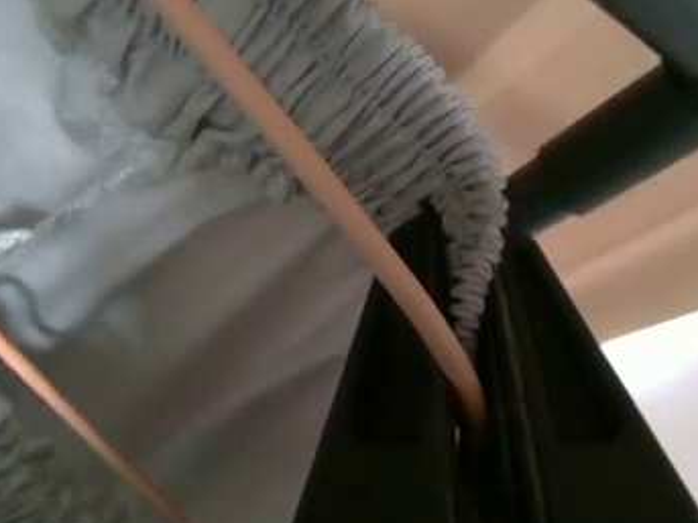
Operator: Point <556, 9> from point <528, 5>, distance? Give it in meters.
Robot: About 0.022 meters
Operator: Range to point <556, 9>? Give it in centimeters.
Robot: About 45.3 centimeters
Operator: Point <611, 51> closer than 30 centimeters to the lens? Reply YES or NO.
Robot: NO
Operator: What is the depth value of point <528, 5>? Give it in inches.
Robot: About 17.7 inches
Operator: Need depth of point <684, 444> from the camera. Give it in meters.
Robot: About 0.898 meters
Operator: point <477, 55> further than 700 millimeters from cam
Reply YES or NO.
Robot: NO
